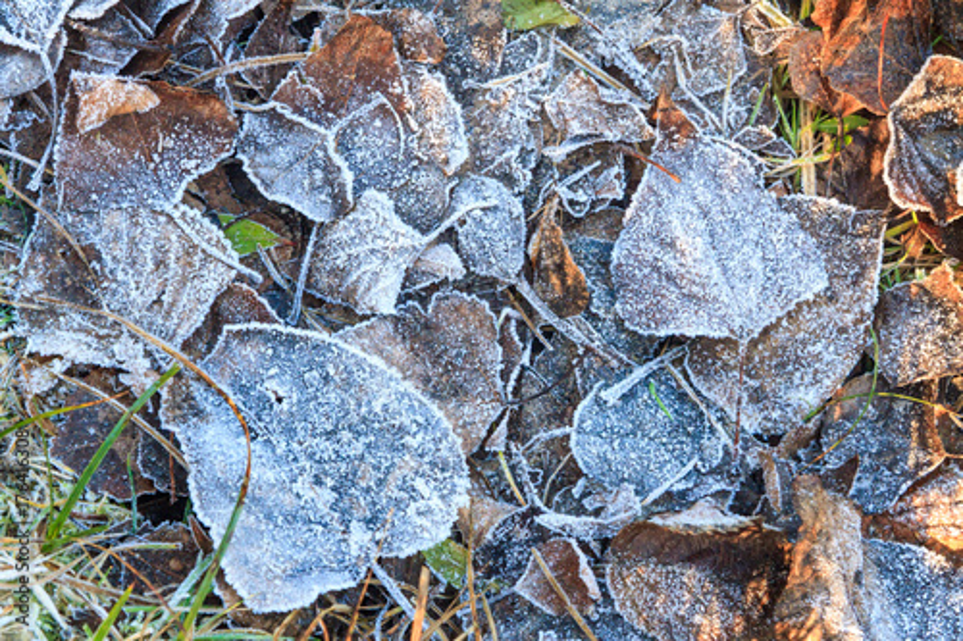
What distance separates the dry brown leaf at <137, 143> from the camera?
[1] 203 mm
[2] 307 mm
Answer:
1
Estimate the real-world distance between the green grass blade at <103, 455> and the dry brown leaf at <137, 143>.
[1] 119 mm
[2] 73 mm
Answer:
2
